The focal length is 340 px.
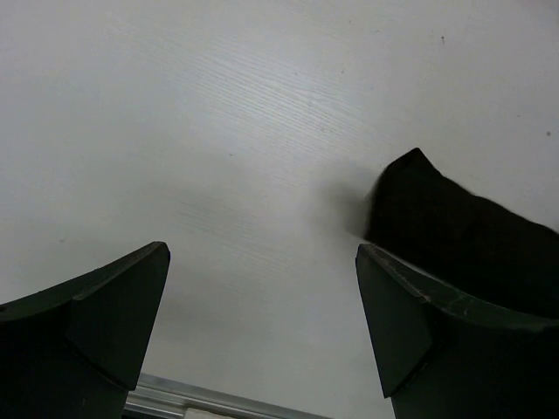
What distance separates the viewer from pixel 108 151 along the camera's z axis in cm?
38.4

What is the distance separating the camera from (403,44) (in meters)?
0.428

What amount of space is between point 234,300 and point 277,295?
0.180 feet

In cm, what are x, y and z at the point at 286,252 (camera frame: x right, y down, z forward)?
(1.3, 5.1, 43.2)

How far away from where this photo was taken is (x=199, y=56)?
15.31 inches

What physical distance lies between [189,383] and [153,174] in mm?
269

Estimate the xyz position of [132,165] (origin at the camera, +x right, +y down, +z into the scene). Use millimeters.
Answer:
(-166, -54, 390)

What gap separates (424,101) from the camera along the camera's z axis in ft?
1.445

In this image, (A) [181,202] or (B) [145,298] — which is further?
(A) [181,202]

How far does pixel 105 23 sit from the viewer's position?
0.369 meters

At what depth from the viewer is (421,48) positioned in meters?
0.433

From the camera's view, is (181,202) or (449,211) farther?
(449,211)

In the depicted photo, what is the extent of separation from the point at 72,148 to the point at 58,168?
2.7 cm

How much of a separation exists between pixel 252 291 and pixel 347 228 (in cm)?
14.6

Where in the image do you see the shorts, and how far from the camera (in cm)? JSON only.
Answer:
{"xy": [454, 236], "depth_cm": 45.1}

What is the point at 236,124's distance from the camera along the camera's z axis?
0.404m

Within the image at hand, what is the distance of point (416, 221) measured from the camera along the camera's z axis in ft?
1.469

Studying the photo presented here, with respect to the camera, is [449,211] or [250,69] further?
[449,211]
